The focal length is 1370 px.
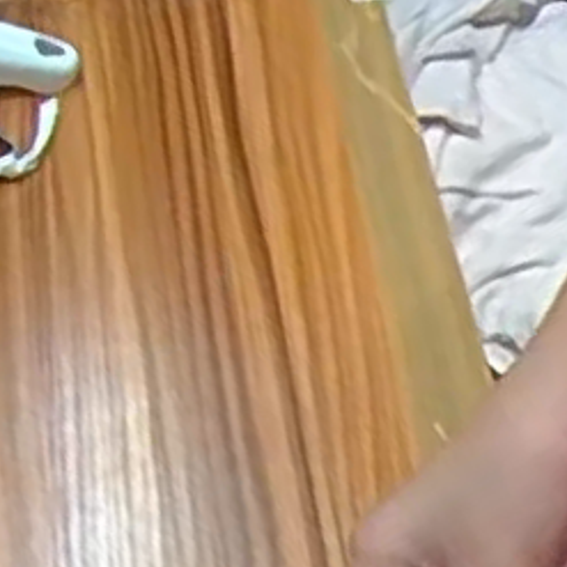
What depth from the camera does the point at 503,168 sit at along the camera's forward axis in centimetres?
80.7

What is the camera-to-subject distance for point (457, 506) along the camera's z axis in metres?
0.399

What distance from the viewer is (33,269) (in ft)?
1.886

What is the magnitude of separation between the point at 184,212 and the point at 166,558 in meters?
0.168

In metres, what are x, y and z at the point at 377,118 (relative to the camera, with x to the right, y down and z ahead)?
(0.043, -0.076, 0.634)

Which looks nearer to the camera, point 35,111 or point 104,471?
point 104,471

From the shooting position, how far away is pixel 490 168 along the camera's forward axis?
2.643 feet

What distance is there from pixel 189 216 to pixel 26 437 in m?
0.127

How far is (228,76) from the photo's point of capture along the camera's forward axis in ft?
2.128

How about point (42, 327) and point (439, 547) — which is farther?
point (42, 327)

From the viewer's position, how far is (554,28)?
3.079ft

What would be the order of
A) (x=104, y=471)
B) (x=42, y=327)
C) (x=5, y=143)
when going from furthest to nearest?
(x=5, y=143) > (x=42, y=327) > (x=104, y=471)

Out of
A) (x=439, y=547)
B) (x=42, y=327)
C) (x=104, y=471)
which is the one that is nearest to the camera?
(x=439, y=547)

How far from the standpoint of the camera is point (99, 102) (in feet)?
2.083

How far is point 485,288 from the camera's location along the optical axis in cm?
78.5

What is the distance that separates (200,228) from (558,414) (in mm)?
234

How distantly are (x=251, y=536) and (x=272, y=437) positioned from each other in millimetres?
42

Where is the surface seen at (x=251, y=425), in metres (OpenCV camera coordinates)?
(-0.012, 0.054, 0.520)

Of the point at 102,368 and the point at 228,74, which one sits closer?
the point at 102,368

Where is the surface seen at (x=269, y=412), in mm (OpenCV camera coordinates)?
(-5, 49, 523)

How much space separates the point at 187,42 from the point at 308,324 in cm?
18.4

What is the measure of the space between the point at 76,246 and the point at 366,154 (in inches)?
5.37

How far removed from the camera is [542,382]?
1.296 ft
